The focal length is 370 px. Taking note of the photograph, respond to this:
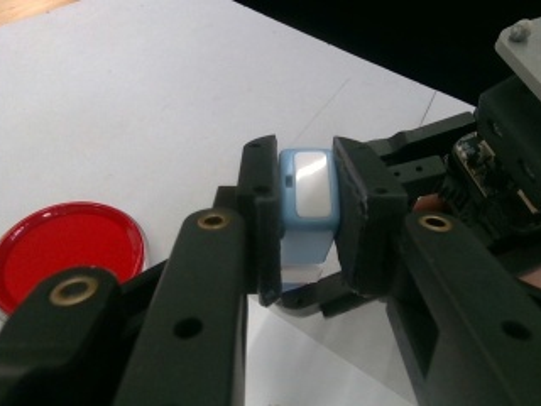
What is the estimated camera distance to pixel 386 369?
0.678 ft

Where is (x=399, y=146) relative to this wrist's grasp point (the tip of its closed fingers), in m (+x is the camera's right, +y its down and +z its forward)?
(0.052, -0.021, 0.059)

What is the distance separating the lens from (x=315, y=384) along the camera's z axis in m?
0.194

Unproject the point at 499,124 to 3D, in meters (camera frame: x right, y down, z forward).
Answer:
(0.079, -0.027, 0.123)

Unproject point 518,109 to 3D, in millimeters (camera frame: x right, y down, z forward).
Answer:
(82, -31, 119)

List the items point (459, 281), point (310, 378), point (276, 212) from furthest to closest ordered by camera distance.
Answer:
point (310, 378), point (276, 212), point (459, 281)

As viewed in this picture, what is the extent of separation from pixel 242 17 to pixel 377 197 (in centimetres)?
44.0

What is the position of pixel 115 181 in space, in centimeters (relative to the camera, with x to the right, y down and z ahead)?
(-10.7, -1.5, 25.5)

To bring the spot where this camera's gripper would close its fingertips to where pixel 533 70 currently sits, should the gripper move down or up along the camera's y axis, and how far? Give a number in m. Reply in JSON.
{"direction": "up", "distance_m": 0.033}

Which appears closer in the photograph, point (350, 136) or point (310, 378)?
point (310, 378)

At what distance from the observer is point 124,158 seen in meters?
0.271

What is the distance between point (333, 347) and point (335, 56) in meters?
0.345

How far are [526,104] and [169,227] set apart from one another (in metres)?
0.199

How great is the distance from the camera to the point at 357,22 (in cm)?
63.2

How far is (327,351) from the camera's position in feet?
0.678

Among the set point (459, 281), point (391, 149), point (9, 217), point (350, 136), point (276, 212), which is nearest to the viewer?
point (459, 281)

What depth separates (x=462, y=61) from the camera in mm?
639

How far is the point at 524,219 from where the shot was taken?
13.6 centimetres

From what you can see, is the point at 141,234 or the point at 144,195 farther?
the point at 144,195

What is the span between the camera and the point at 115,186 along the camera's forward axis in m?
0.252

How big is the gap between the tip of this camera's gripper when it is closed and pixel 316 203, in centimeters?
0.8

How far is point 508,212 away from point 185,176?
20.4 centimetres

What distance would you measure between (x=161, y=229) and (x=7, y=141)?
5.14 inches

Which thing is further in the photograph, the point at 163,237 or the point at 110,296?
the point at 163,237

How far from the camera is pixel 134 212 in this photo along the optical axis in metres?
0.242

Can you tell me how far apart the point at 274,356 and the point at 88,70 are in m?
0.291

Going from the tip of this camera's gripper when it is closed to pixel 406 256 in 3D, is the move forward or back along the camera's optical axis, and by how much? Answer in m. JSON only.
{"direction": "back", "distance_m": 0.030}
